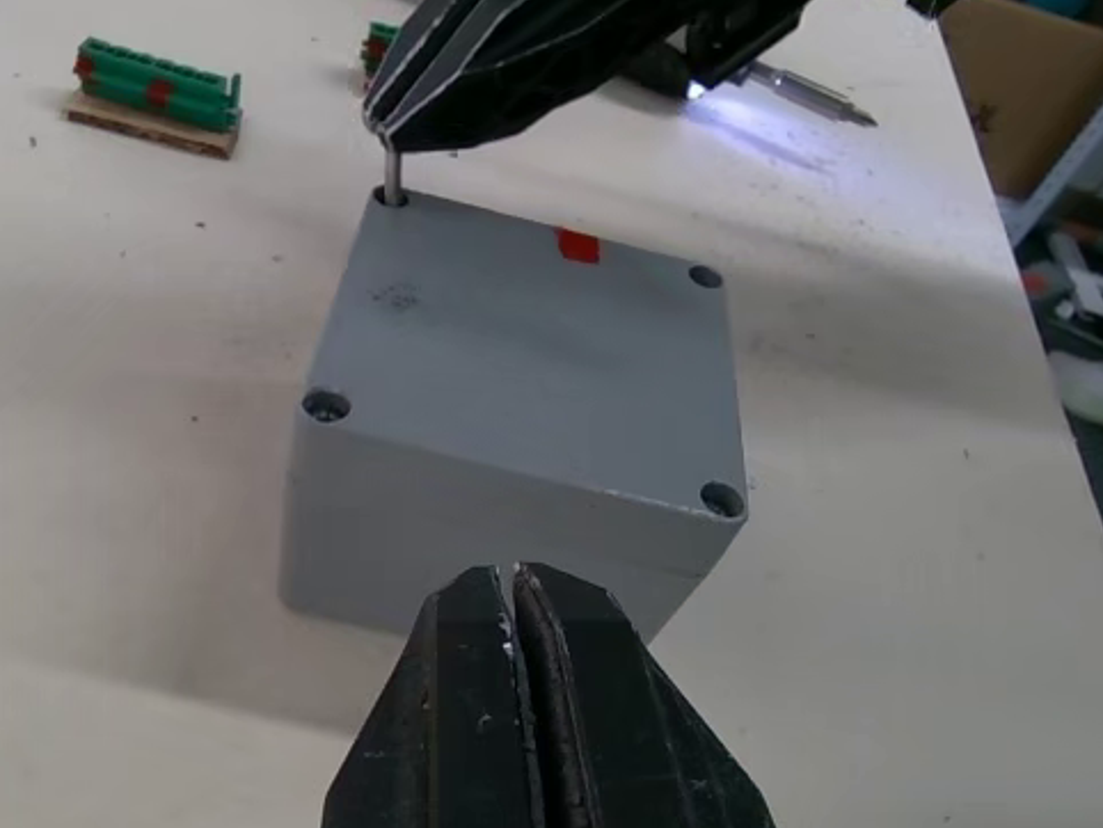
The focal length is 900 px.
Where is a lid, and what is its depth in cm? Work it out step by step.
Position in the image: (538, 364)
Endpoints: (338, 301), (735, 400)
Size in the image = sqrt((735 - 338)^2 + (400 - 301)^2) = 409 px
Actual size: about 7.5 cm
Depth = focal length * actual size / size in the image = 900 * 7.5 / 409 = 16.5 cm
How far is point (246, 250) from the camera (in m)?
0.254
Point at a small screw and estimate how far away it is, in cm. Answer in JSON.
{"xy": [397, 177], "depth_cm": 18.3}
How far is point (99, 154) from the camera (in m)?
0.268
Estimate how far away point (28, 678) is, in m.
0.169
